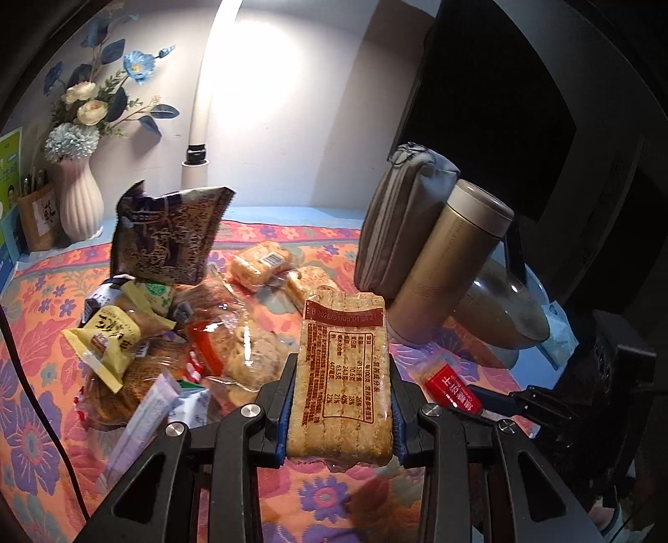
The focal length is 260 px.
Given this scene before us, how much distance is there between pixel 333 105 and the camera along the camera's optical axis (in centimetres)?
41.4

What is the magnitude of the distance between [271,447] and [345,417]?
0.027m

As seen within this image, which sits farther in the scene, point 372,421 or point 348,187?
point 348,187

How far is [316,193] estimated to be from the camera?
55.2cm

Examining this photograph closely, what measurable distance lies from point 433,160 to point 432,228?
76 mm

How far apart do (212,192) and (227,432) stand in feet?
0.602

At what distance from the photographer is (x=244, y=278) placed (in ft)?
0.961

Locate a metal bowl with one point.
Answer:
[505,318]

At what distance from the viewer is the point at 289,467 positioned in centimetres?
17.3

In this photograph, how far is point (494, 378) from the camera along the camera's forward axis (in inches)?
11.75

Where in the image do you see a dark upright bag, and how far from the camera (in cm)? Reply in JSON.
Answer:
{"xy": [171, 234], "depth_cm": 18.2}

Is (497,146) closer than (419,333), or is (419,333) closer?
(419,333)

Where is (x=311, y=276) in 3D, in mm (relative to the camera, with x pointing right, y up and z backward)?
(-29, 23, -310)

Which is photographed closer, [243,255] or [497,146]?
[243,255]

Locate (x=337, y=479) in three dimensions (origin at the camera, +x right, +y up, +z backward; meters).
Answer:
(0.002, -0.154, -0.174)

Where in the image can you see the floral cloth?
[38,376]

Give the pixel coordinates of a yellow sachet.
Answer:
(111,338)

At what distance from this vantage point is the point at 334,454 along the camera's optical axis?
74 mm

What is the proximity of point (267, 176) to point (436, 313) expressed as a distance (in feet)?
1.374

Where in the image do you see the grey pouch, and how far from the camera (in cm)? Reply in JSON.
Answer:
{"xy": [401, 222], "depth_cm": 27.1}

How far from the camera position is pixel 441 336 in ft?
1.105

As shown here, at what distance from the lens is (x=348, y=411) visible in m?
0.082

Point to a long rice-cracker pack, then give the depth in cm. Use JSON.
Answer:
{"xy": [345, 368], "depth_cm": 9.3}
